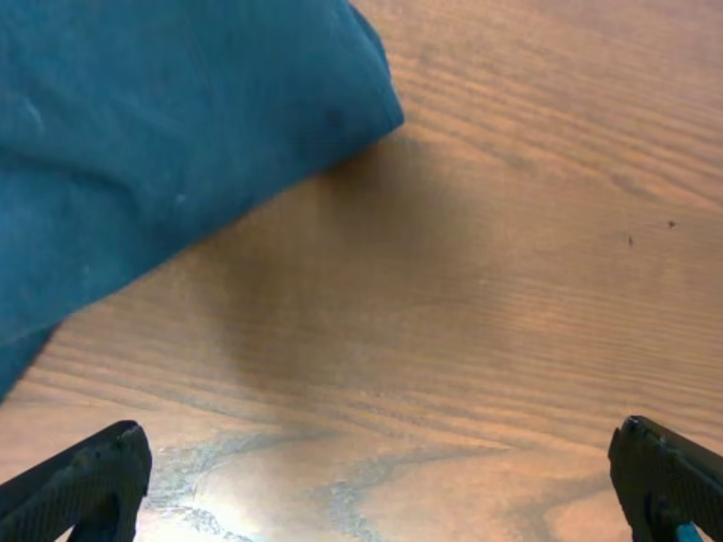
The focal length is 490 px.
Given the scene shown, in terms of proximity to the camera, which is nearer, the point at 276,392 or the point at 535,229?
the point at 276,392

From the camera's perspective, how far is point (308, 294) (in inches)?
11.29

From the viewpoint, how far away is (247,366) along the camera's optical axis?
0.27m

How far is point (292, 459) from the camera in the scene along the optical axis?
26.4 cm

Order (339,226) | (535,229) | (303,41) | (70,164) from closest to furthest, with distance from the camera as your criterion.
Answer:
(70,164) < (303,41) < (339,226) < (535,229)

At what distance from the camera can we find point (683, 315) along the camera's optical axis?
323mm

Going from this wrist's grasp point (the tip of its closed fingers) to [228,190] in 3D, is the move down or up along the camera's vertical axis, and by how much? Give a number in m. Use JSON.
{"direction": "up", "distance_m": 0.073}

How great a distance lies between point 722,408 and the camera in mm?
311

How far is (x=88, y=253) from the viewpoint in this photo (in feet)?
0.70

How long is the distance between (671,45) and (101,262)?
17.14 inches

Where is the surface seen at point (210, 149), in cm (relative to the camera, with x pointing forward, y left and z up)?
(23.1, 7.0, 5.7)

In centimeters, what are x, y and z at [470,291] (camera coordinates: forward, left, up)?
(30.3, -6.8, -1.3)

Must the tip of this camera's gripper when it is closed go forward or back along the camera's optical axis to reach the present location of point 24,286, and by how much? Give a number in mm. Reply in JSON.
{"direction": "forward", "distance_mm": 107}

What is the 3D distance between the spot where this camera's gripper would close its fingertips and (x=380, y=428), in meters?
0.19

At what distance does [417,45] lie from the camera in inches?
13.41

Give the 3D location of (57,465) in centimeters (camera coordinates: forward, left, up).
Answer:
(7.4, 4.5, -2.9)

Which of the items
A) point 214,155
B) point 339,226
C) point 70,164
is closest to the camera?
point 70,164

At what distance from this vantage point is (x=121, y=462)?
0.09 metres

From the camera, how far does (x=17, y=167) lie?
0.20 m

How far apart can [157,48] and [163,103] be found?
25 mm

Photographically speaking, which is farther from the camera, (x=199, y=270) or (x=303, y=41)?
(x=199, y=270)

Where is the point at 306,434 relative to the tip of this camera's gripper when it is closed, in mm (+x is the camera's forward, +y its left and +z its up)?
(173, 33, -55)

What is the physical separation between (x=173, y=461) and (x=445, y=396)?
5.94 inches

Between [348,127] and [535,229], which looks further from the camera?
[535,229]

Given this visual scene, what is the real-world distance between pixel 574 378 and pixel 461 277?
0.312 ft

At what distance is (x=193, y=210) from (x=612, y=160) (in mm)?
287

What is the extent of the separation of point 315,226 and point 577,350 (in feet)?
0.60
